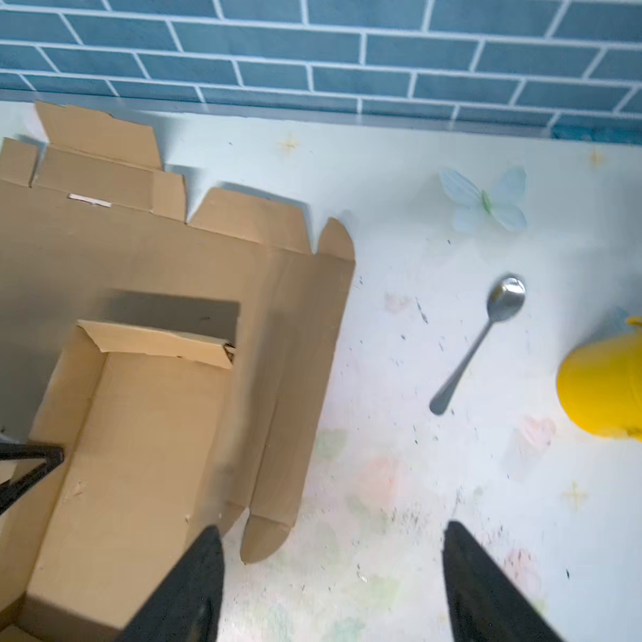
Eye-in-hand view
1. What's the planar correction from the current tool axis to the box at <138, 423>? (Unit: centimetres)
20.0 cm to the left, then 16.8 cm down
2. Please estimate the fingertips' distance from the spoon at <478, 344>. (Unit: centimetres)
about 35.3 cm
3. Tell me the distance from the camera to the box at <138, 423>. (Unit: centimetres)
about 39.1 cm
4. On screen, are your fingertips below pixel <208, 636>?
no
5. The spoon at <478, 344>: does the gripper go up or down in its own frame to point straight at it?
down
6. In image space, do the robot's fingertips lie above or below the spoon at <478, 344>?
below
